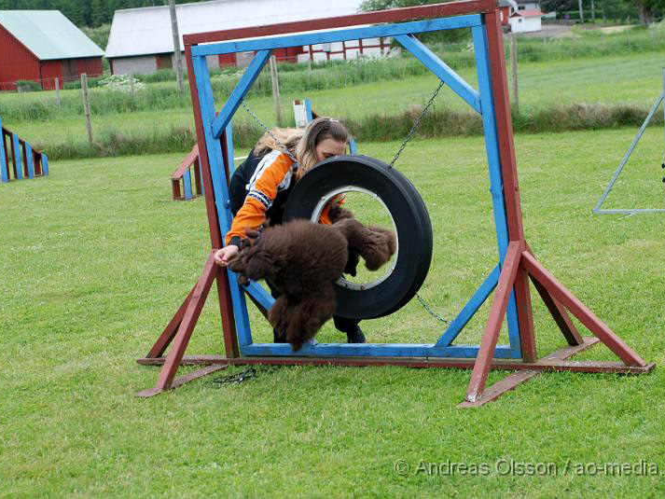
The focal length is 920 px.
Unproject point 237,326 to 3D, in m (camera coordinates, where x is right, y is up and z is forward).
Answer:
(-0.59, -0.48, 5.66)

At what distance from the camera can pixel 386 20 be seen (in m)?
4.82

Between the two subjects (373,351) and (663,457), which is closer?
(663,457)

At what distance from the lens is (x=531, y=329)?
4836 mm

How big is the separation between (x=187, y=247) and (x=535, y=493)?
21.5 feet

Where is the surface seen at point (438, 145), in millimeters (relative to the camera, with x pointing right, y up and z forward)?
(1920, 1869, 16579)

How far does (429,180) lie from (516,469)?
29.9 feet

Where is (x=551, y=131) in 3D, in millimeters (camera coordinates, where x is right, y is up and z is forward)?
(4024, 2158, 16861)

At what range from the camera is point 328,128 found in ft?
16.8

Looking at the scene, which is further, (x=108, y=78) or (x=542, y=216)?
(x=108, y=78)

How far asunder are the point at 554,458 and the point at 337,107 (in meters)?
17.7

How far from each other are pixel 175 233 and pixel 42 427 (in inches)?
230

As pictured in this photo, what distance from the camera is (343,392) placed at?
4816mm

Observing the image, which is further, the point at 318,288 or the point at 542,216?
the point at 542,216

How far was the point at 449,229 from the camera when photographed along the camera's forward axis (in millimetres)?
9024

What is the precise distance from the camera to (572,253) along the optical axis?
25.0ft

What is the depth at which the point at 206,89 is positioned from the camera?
5.53 metres

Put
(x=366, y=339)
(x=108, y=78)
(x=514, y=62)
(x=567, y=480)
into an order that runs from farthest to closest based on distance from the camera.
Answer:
(x=108, y=78) → (x=514, y=62) → (x=366, y=339) → (x=567, y=480)

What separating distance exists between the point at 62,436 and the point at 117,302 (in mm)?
2965

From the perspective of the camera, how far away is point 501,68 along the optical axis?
460cm

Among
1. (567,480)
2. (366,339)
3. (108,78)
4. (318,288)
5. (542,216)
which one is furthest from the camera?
(108,78)

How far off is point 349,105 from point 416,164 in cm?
704

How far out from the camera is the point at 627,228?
8.31 meters
